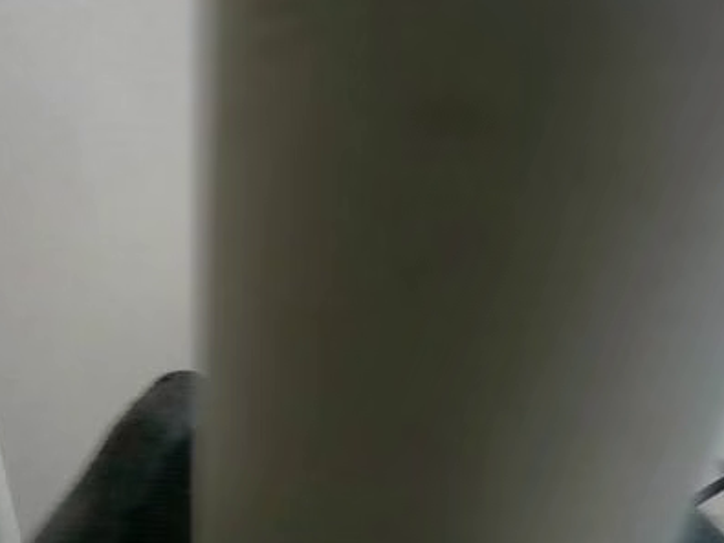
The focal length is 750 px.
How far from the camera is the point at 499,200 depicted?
0.056 metres

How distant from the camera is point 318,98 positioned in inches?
2.28

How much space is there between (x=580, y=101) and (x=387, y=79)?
0.014 m

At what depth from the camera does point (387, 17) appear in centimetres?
5.5

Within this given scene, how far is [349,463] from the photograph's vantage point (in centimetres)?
6.1

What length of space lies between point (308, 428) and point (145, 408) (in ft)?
0.098

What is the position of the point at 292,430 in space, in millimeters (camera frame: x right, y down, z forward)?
(-6, 13, 63)

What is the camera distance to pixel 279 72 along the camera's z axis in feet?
0.195

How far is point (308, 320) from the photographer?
0.061m

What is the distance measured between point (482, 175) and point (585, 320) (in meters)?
0.015

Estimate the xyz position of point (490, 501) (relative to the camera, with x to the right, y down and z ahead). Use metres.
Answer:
(0.010, 0.019, 0.062)

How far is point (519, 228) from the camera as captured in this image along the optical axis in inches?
2.24

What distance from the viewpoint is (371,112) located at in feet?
0.184

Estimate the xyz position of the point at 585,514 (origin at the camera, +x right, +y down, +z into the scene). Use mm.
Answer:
(19, 21, 66)

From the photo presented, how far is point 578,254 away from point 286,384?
0.025 metres

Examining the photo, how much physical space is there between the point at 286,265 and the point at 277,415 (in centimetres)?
1.3

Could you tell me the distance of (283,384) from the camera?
63 mm
